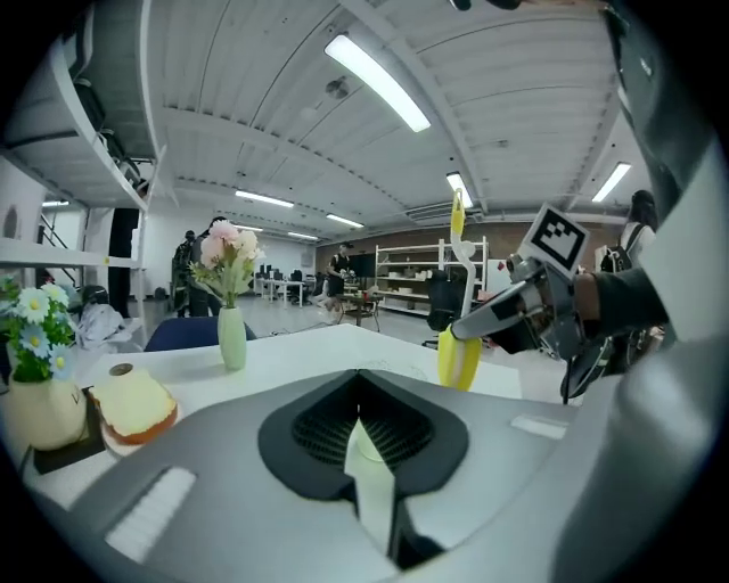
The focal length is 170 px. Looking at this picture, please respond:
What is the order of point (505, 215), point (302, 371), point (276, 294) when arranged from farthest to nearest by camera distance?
1. point (276, 294)
2. point (505, 215)
3. point (302, 371)

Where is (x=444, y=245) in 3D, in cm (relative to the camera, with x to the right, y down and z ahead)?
(203.3, -101.8, 377.3)

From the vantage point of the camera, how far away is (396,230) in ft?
14.984

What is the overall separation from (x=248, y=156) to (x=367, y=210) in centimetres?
297.3

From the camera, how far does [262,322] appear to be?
2.968m

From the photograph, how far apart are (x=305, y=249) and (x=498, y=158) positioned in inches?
213.66

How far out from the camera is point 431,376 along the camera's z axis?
0.318m

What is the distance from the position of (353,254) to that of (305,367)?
5020 mm

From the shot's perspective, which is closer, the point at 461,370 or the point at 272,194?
the point at 461,370

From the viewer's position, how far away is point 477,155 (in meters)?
1.821

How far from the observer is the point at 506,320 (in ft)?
0.464

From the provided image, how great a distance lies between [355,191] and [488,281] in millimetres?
3348

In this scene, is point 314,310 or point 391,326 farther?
point 314,310

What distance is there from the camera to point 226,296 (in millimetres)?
279

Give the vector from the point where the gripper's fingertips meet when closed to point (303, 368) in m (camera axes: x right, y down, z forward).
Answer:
(-0.125, 0.116, 0.220)

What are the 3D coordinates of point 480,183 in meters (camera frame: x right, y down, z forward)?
(2.066, -1.789, 2.307)

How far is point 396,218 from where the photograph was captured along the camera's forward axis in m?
4.409

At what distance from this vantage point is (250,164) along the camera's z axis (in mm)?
2252

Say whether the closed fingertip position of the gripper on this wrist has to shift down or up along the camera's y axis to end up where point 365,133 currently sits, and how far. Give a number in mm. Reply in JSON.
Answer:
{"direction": "up", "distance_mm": 2094}

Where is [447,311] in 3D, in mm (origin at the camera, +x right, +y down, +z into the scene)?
(1117, 302, 2034)

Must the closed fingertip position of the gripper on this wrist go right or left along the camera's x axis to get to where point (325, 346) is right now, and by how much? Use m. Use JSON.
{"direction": "left", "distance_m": 0.103}

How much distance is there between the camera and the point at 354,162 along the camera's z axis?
2.434 m

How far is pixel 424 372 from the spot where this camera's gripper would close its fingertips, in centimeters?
28.9

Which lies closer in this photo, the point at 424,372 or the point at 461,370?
the point at 461,370

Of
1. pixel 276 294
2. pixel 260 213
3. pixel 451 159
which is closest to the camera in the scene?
pixel 451 159

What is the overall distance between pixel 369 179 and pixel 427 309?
125.90 inches

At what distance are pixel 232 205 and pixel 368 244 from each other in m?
3.954
